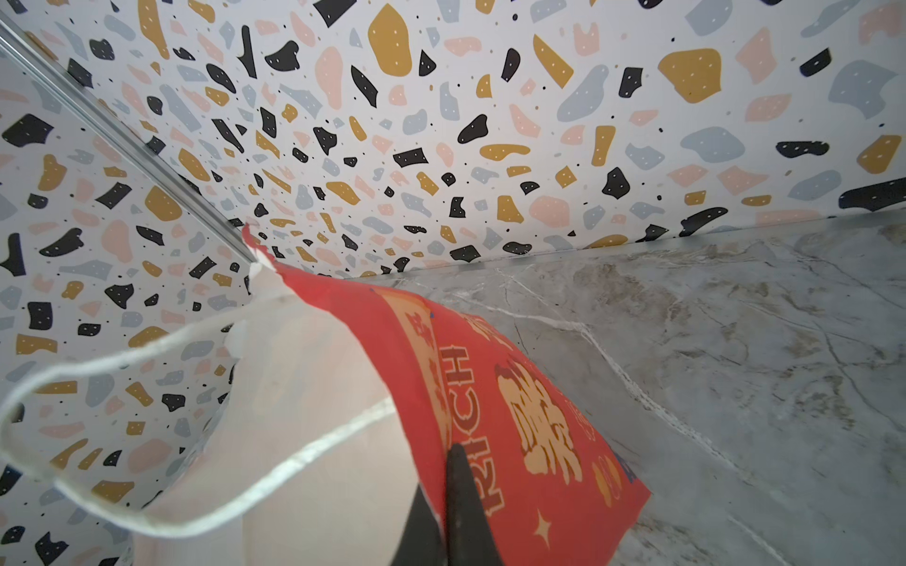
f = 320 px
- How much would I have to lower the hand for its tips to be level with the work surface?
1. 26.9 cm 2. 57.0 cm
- 1. 26.9 cm
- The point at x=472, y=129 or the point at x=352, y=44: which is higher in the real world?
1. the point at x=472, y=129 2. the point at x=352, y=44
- 2. the point at x=352, y=44
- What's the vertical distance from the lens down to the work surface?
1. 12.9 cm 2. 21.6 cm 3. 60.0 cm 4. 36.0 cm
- 4. 36.0 cm
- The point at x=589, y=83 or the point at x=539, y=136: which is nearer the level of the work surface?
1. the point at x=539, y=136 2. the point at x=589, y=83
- 1. the point at x=539, y=136
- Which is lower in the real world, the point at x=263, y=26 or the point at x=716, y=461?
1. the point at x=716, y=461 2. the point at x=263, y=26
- 1. the point at x=716, y=461
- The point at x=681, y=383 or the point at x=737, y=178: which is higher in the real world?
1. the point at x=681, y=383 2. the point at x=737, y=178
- 2. the point at x=737, y=178
